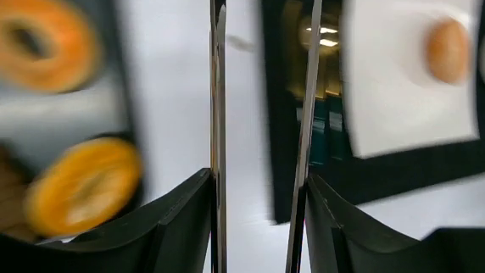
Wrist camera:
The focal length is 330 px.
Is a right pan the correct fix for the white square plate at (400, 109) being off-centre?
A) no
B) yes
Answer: B) yes
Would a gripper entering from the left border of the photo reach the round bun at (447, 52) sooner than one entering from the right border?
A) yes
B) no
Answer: B) no
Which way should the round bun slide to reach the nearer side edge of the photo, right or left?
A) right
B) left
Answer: A) right
